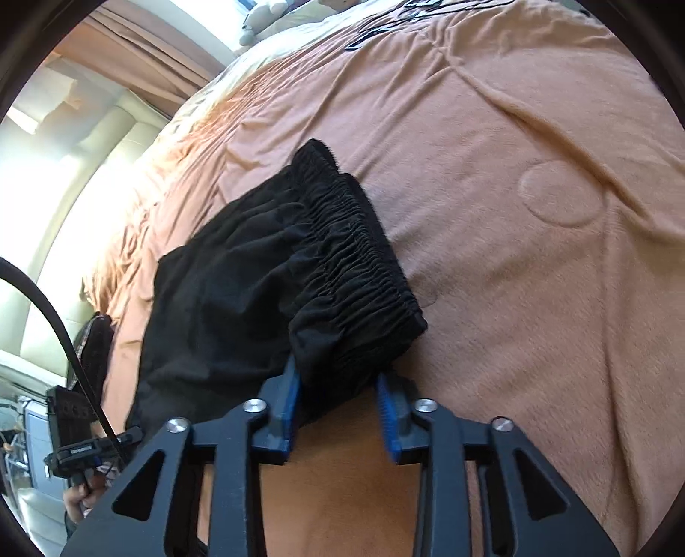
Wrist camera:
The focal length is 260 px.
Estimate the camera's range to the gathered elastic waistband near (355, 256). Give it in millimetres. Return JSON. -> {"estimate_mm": 121}
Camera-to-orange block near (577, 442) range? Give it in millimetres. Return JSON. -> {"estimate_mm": null}
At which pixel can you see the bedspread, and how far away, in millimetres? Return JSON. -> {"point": [534, 300], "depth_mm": 103}
